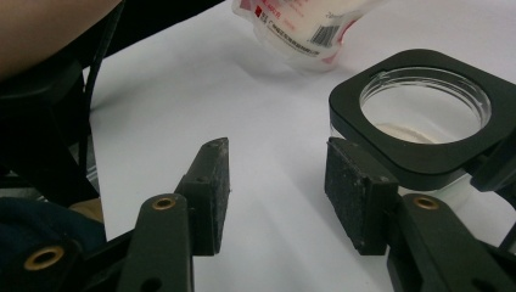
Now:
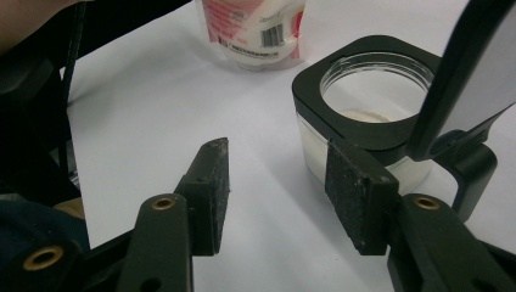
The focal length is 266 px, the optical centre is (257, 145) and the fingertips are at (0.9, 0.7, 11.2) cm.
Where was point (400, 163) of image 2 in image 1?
[448, 188]
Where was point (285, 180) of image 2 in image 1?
[310, 193]
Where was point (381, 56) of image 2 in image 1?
[425, 72]
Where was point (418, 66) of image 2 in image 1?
[466, 83]
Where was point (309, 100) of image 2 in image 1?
[344, 111]
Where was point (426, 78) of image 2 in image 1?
[476, 97]
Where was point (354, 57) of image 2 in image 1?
[395, 72]
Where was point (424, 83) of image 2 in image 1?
[473, 102]
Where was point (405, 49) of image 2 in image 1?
[453, 65]
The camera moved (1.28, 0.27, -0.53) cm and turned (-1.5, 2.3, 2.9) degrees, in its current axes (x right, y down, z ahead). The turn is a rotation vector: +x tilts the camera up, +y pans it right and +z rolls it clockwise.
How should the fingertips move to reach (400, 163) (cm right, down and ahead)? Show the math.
Match in image 1: (448, 188)
Lens distortion: small
Corrected for the turn = (448, 188) rotated by (1.5, -2.3, -2.9) degrees = (433, 171)
Parallax in x = 433 - 400 = 33 px
Pixels from centre = 433 - 257 = 176 px
Depth = (focal length * move right - pixels from centre * move ahead) / parallax = (266 * 1.28 - 176 * (-0.53)) / 33 = (340.48 - (-93.28)) / 33 = 433.76 / 33 = 13.1 cm
Right of the camera = (x - centre x) * depth / focal length = (400 - 257) * 13.1 / 266 = 7.0 cm
Down from the camera = (y - centre y) * depth / focal length = (163 - 145) * 13.1 / 266 = 0.9 cm
Offset = (right, down, depth) - fingertips = (7.0, 0.9, 13.1) - (0.9, 0.7, 11.2) = (6.1, 0.2, 1.9) cm
Is that point where the fingertips would close? no
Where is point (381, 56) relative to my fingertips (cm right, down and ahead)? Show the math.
Match in image 1: (425, 72)
Lens distortion: small
Corrected for the turn = (425, 72) rotated by (1.5, -2.3, -2.9) degrees = (408, 58)
Parallax in x = 408 - 381 = 27 px
Pixels from centre = 408 - 257 = 151 px
Depth = (focal length * move right - pixels from centre * move ahead) / parallax = (266 * 1.28 - 151 * (-0.53)) / 27 = (340.48 - (-80.03)) / 27 = 420.51 / 27 = 15.6 cm
Right of the camera = (x - centre x) * depth / focal length = (381 - 257) * 15.6 / 266 = 7.3 cm
Down from the camera = (y - centre y) * depth / focal length = (56 - 145) * 15.6 / 266 = -5.2 cm
Offset = (right, down, depth) - fingertips = (7.3, -5.2, 15.6) - (0.9, 0.7, 11.2) = (6.4, -5.9, 4.4) cm
Is that point where the fingertips would close? no
